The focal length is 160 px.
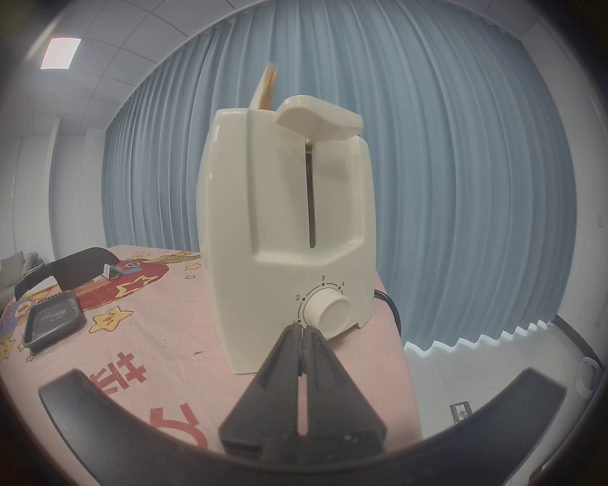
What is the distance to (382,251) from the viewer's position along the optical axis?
2.452 feet

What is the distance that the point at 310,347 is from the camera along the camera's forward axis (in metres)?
0.069

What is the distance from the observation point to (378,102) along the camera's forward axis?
1.874 feet

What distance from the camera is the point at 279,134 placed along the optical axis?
0.078 m

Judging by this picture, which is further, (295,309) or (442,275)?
(442,275)

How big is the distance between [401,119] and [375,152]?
0.701ft

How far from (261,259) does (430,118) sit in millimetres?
943

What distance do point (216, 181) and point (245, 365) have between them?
107 mm

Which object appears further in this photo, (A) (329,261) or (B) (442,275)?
(B) (442,275)

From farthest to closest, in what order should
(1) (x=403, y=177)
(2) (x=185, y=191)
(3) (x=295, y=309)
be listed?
(2) (x=185, y=191) → (1) (x=403, y=177) → (3) (x=295, y=309)

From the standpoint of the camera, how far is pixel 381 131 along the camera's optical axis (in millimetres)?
608

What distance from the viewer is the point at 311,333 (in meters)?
0.078

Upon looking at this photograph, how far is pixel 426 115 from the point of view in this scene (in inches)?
20.57

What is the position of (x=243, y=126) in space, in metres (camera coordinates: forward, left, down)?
(0.069, 0.030, -0.058)

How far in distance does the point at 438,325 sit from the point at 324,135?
3.796 ft

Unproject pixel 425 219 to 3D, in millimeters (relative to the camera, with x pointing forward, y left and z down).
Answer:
(625, -542, -104)

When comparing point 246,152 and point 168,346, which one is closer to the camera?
point 246,152

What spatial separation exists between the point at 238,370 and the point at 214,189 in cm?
10.7

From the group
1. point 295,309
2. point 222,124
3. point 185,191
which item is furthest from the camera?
point 185,191

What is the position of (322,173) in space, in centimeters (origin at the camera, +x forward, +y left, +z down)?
(9.4, -1.1, -4.2)

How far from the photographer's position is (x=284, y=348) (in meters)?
0.067

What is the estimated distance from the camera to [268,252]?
8.2 cm

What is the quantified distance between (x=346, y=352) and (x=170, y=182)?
1515mm
